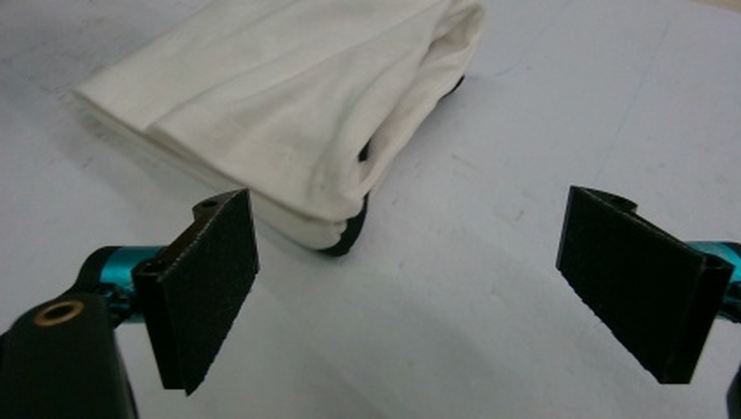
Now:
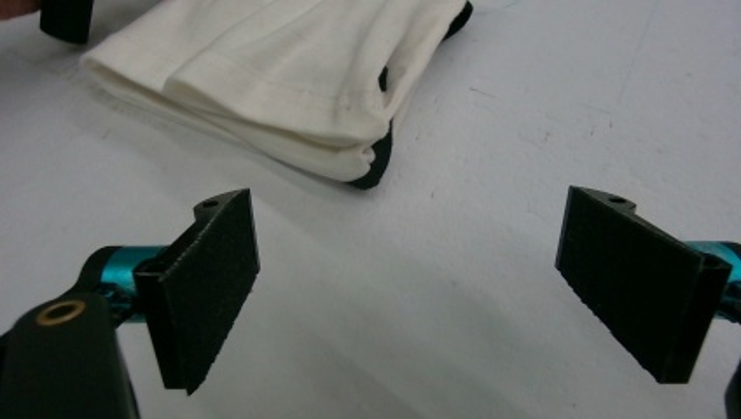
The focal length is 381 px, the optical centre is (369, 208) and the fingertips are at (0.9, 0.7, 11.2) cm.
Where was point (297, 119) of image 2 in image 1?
[275, 183]
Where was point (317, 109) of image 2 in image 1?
[294, 176]
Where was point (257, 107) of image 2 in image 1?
[238, 163]
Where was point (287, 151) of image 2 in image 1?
[262, 210]
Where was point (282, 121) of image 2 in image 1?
[259, 182]
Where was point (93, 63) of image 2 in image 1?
[82, 96]
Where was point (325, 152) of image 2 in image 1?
[298, 219]
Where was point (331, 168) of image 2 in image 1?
[302, 235]
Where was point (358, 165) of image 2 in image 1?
[328, 236]
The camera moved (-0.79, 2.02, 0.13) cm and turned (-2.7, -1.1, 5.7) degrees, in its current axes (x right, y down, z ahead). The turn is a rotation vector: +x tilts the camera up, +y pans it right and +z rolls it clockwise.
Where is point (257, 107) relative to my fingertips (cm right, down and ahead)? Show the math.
In image 1: (238, 163)
Lens distortion: small
Corrected for the turn = (238, 163) rotated by (2.7, 1.1, -5.7) degrees = (241, 158)
Shift in y = 158 − 107 = 51 px
Pixels from centre = 158 − 208 = -50 px
Depth = (focal length × move down − pixels from centre × move ahead) / shift = (381 × 2.02 − (-50) × 0.13) / 51 = (769.62 − (-6.5)) / 51 = 776.12 / 51 = 15.2 cm
Right of the camera = (x − centre x) × depth / focal length = (257 − 369) × 15.2 / 381 = -4.5 cm
Down from the camera = (y − centre y) × depth / focal length = (107 − 208) × 15.2 / 381 = -4.0 cm
Offset = (right, down, depth) − fingertips = (-4.5, -4.0, 15.2) − (0.9, 0.7, 11.2) = (-5.4, -4.7, 4.0) cm
Between the fingers? no
